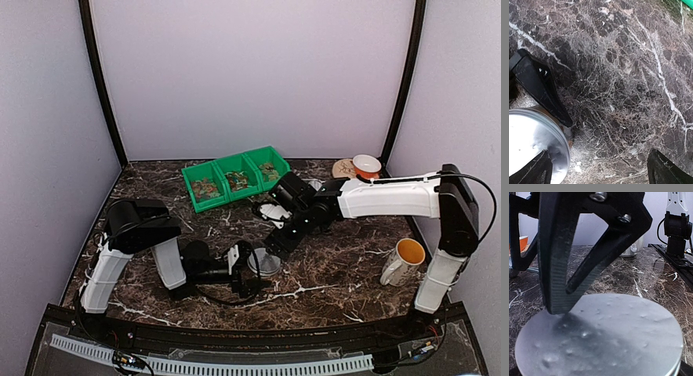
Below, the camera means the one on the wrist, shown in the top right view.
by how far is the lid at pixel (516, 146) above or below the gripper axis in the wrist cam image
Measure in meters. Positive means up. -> 0.007
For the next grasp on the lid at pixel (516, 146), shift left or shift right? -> left
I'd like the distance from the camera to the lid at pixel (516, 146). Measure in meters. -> 0.089
